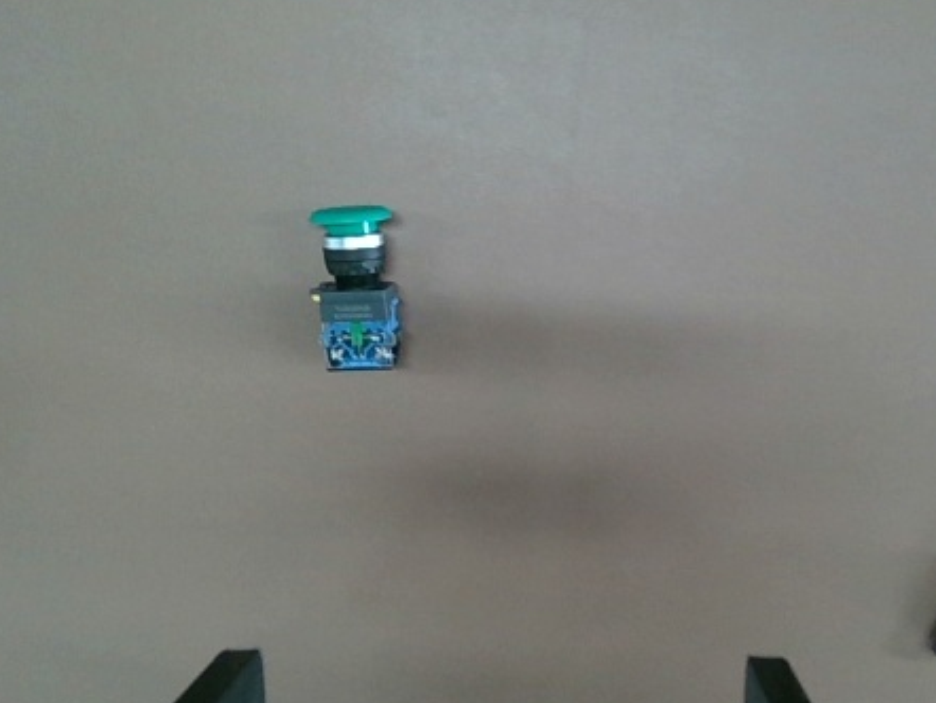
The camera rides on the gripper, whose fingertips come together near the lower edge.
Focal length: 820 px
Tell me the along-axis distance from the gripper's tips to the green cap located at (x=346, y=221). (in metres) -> Looks like 0.232 m.
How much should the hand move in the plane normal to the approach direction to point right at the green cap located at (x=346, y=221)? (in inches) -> It's 3.5 in left and 4.2 in up in the gripper's frame.
